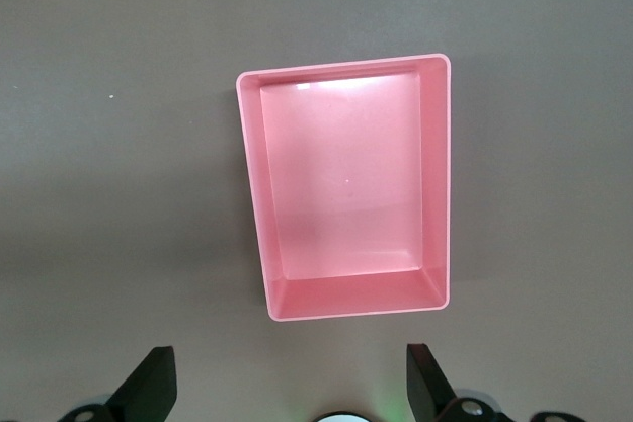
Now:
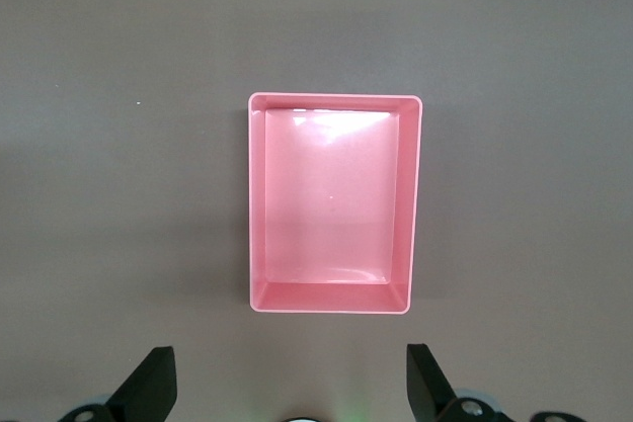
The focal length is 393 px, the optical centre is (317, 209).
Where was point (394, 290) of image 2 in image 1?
[428, 279]
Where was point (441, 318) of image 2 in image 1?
[482, 300]
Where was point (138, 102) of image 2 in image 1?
[111, 96]
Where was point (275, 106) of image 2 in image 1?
[271, 82]
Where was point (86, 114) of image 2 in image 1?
[56, 116]
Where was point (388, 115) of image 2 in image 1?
[406, 77]
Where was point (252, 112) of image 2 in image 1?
[243, 95]
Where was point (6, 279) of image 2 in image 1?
[9, 303]
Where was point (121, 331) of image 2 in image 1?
[137, 344]
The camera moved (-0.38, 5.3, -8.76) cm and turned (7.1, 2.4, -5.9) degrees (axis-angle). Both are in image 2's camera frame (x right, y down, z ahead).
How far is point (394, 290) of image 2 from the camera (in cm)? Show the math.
Same point in image 1: (428, 279)
Lens distortion: small
With the camera's turn undone = (428, 279) rotated by (-7.1, -2.4, 5.9) degrees = (403, 340)
Parallax in y = 340 − 290 = 50 px
Pixels from centre = 340 − 209 = 131 px
Depth = (focal length × move down − pixels from centre × move ahead) ÷ parallax = (393 × 5.3 − 131 × (-8.76)) ÷ 50 = (2082.9 − (-1147.56)) ÷ 50 = 3230.46 ÷ 50 = 64.6 cm
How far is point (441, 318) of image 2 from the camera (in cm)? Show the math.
Same point in image 1: (482, 300)
Lens distortion: small
With the camera's turn undone = (482, 300) rotated by (-7.1, -2.4, 5.9) degrees = (456, 367)
Parallax in y = 367 − 318 = 49 px
Pixels from centre = 367 − 209 = 158 px
Depth = (focal length × move down − pixels from centre × move ahead) ÷ parallax = (393 × 5.3 − 158 × (-8.76)) ÷ 49 = (2082.9 − (-1384.08)) ÷ 49 = 3466.98 ÷ 49 = 70.8 cm
